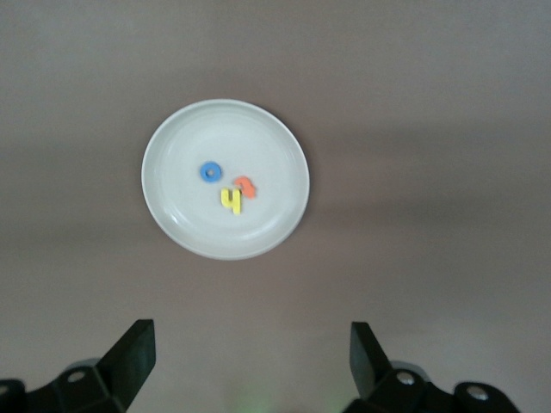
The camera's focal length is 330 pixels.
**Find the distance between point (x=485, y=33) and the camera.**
roughly 35.9 cm

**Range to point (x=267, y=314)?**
roughly 49.6 cm

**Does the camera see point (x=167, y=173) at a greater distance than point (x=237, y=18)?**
yes

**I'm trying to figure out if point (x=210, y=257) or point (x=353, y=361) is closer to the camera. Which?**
point (x=353, y=361)

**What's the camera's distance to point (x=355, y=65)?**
roughly 37.0 cm

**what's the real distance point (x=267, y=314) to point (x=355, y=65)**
roughly 35.7 cm

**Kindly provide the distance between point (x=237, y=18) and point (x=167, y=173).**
roughly 19.2 cm

